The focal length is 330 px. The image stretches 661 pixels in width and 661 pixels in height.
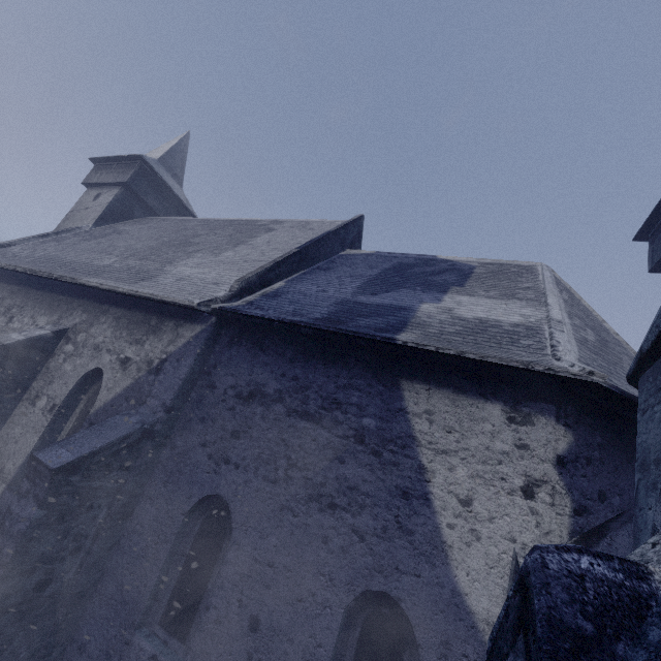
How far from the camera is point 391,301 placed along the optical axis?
6.86m

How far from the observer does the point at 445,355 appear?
198 inches

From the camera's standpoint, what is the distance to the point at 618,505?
427 cm

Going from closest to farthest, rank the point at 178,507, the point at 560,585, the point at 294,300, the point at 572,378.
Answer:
the point at 560,585 → the point at 572,378 → the point at 178,507 → the point at 294,300

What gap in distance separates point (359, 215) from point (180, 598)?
1160cm

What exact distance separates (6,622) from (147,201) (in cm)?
1776

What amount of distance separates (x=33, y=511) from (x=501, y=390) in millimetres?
6701

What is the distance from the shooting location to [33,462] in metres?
4.87

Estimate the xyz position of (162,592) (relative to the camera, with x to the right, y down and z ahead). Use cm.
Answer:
(-265, 414, 523)

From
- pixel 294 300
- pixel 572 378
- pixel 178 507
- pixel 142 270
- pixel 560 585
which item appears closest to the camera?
pixel 560 585

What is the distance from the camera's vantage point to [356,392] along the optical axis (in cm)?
534

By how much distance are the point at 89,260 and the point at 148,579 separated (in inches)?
369

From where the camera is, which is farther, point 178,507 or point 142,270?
point 142,270

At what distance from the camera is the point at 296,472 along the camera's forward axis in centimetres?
512

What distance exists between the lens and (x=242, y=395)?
6.08 metres

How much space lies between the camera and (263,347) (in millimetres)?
6383

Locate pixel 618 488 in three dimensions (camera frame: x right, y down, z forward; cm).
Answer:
(377, 207, 434)

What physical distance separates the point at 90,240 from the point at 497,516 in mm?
16171

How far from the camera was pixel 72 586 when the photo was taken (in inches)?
203

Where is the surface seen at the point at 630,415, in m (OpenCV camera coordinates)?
(4.19, 1.19, 4.61)

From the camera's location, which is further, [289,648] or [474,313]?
[474,313]

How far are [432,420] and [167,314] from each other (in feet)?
19.2

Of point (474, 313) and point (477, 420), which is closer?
point (477, 420)
